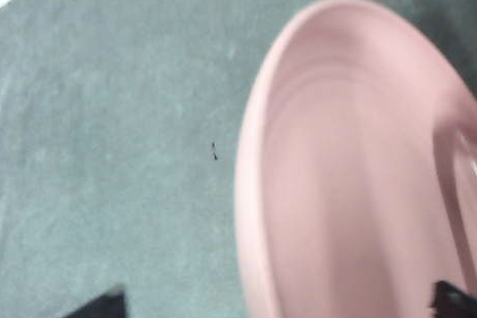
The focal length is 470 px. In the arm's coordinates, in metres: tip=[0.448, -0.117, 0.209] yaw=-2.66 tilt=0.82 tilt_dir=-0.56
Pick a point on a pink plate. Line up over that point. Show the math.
Pink plate: at (370, 201)
Where the gripper would land: (285, 297)
Error right in the picture: about 0.003 m
Error up in the picture: about 0.046 m
Picture right, in the arm's axes = (cos(yaw), sin(yaw)) = (cos(-2.66), sin(-2.66)) = (-0.886, -0.463)
Picture up, in the arm's axes = (-sin(yaw), cos(yaw)) = (0.463, -0.886)
Move = error right * picture right + error up * picture up = 0.003 * (-0.886, -0.463) + 0.046 * (0.463, -0.886) = (0.019, -0.042) m
Target = tip + move = (0.448, -0.117) + (0.019, -0.042) = (0.467, -0.159) m
Length of the move = sqrt(0.019^2 + (-0.042)^2) = 0.046 m
Lined up before the move (within 0.02 m)? 0.046 >= 0.02, so no
